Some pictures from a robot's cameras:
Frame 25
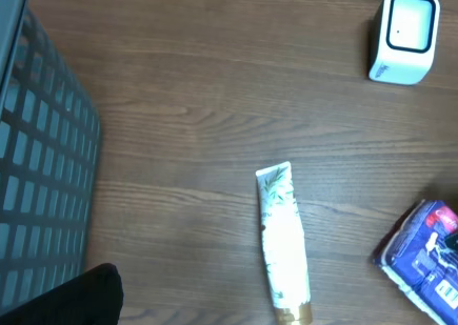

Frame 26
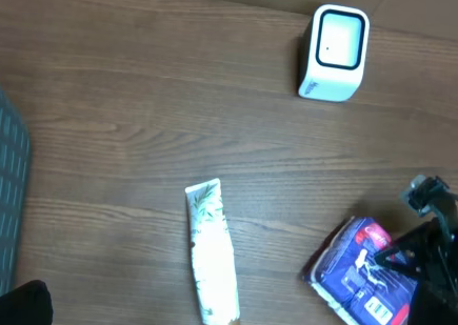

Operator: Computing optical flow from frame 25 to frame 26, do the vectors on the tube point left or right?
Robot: left
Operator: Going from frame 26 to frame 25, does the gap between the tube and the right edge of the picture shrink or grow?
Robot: shrink
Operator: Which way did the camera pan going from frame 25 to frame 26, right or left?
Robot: right
